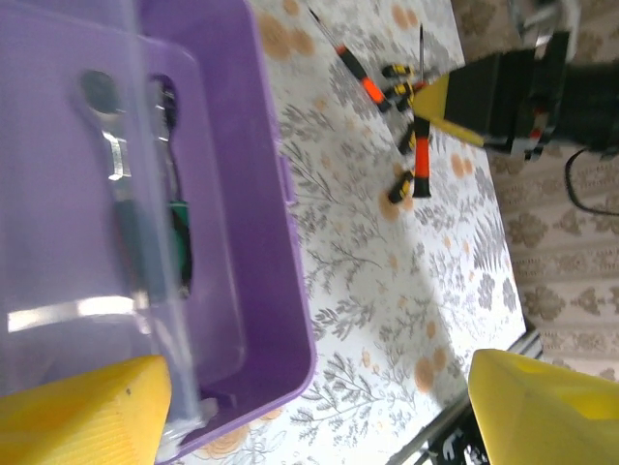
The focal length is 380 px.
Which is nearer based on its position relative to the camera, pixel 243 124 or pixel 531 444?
pixel 531 444

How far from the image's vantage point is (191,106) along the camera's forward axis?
287 mm

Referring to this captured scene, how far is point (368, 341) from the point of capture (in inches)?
15.02

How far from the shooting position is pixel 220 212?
28.7cm

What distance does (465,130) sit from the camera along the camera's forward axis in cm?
27.3

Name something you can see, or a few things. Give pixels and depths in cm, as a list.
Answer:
- ratchet wrench (116,184): 23.5 cm
- box (252,194): 26.2 cm

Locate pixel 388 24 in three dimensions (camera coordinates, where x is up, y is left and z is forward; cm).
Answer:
(29.2, -10.6, 52.5)

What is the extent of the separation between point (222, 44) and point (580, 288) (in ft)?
2.285

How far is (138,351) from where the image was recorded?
0.763 feet

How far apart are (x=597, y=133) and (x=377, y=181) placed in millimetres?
226

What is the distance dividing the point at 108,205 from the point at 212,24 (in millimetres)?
144

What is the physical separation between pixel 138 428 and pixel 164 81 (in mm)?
236

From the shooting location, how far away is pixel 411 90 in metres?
0.509

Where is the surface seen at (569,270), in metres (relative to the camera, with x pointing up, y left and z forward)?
(-0.067, -0.455, 0.662)

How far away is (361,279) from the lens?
391mm

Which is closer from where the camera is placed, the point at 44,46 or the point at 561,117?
the point at 44,46

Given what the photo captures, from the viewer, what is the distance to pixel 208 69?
0.288m
